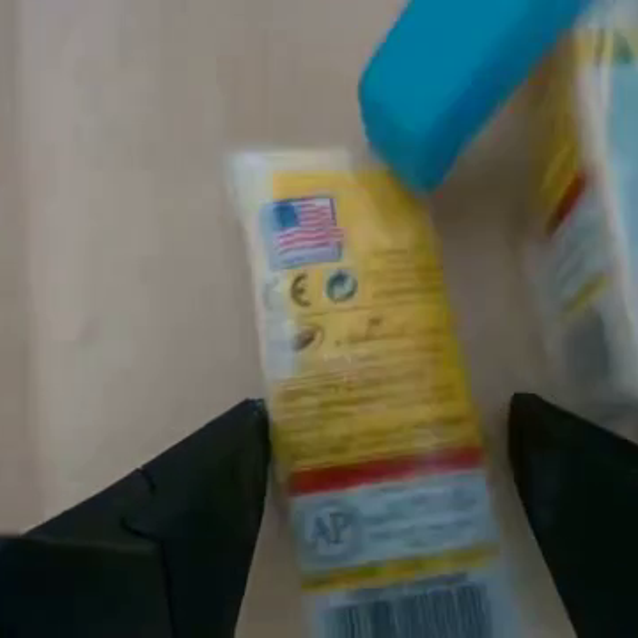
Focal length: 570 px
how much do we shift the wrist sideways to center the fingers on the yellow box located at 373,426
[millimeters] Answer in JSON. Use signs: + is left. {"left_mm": 4}
